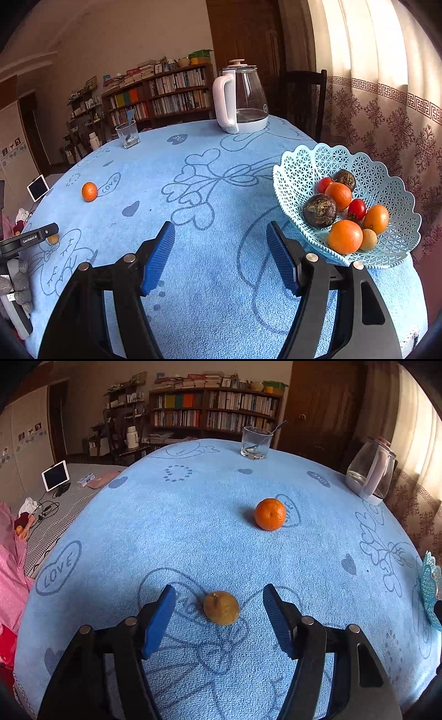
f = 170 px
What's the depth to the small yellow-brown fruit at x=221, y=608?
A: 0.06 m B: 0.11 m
B
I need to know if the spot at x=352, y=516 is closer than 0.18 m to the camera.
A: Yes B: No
B
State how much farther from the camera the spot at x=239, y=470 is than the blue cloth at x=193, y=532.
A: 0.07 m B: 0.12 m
B
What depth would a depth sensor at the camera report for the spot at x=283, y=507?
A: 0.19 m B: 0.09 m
A
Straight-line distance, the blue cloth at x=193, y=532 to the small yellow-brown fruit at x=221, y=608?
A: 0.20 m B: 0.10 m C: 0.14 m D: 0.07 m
B
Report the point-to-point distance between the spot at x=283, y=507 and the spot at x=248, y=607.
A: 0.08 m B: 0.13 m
B
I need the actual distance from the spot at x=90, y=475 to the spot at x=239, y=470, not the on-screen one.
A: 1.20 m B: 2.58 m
A
